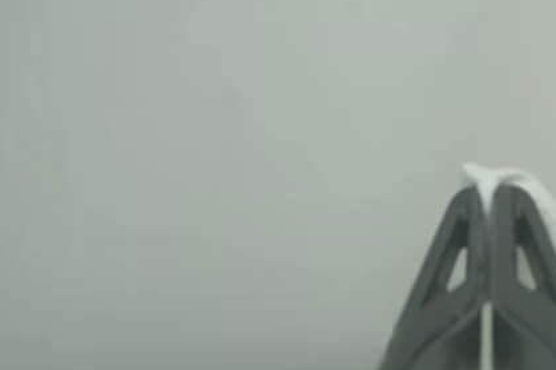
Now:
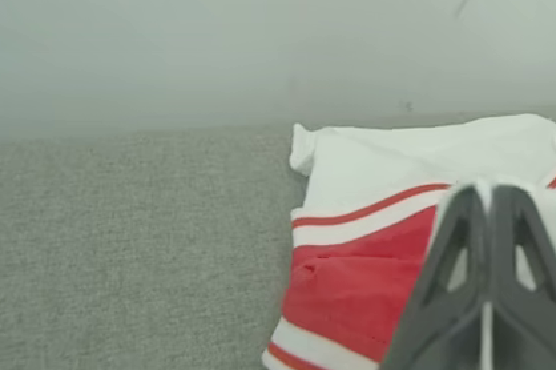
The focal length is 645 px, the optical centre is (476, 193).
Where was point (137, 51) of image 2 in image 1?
[291, 313]
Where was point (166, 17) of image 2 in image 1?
[314, 286]
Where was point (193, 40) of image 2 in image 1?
[333, 302]
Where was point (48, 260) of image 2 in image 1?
out of view
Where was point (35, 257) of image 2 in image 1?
out of view
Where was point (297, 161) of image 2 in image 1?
out of view
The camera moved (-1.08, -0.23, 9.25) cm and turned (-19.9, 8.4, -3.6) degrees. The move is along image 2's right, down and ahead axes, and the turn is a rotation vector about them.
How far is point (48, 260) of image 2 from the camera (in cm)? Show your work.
Match in image 1: out of view, so can't triangulate
Depth by eye ~ 23.4 cm
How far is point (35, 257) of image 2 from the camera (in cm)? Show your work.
Match in image 1: out of view, so can't triangulate
Depth by eye ~ 23.4 cm
